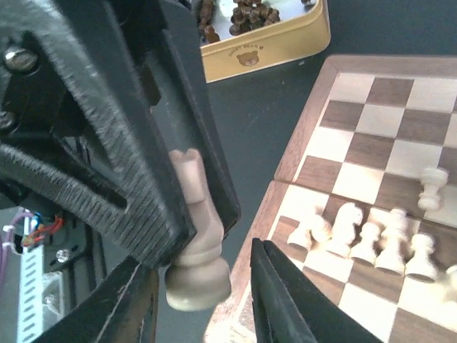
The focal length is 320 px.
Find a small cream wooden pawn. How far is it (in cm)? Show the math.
Location: (197, 277)
Edge pixels: (188, 149), (200, 309)
Size in the image = sqrt((200 - 188)^2 + (309 - 149)^2) = 160 px
Physical size: about 3.9 cm
Depth = focal length * physical size / size in the image = 320 * 3.9 / 160 = 7.8 cm
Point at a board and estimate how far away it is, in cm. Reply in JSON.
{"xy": [382, 119], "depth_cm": 26.4}
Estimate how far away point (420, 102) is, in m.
0.256
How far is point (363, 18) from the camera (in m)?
0.360
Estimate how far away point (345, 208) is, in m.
0.230
